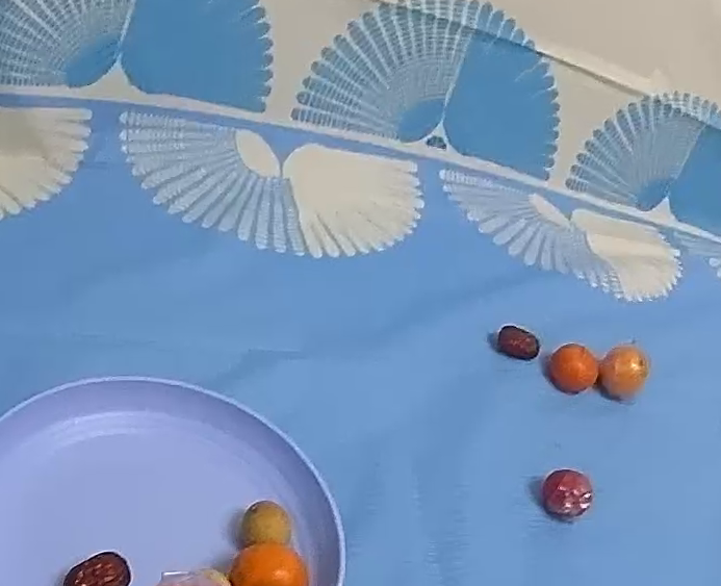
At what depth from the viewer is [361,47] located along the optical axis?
693 millimetres

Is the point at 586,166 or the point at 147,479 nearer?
the point at 147,479

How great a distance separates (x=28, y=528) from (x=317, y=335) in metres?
0.25

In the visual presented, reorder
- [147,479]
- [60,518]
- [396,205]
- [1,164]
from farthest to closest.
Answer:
1. [396,205]
2. [1,164]
3. [147,479]
4. [60,518]

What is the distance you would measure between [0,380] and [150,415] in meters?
0.10

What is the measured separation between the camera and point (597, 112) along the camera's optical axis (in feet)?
2.58

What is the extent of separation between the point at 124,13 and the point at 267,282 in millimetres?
268

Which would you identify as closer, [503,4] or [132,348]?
[132,348]

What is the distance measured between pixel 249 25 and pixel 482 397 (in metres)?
0.37

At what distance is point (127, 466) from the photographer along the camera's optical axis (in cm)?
39.3

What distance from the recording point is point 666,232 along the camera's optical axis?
0.84 m

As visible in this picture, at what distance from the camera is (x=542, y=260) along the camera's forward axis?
707 millimetres

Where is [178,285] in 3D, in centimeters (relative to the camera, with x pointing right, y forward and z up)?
(-12.7, 53.7, 0.7)

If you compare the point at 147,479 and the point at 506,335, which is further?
the point at 506,335

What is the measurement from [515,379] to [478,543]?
160 mm

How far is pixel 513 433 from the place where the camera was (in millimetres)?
518

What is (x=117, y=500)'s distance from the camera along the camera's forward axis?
0.38 metres

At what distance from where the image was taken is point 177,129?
662mm

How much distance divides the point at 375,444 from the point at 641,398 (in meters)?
0.25

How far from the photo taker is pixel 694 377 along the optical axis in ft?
2.11

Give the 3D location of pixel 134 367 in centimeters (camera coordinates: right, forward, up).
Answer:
(-14.0, 46.5, -4.5)

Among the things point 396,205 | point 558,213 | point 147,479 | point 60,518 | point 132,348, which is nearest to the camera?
point 60,518

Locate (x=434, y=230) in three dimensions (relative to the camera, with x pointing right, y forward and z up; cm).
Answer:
(6.6, 69.0, 5.7)
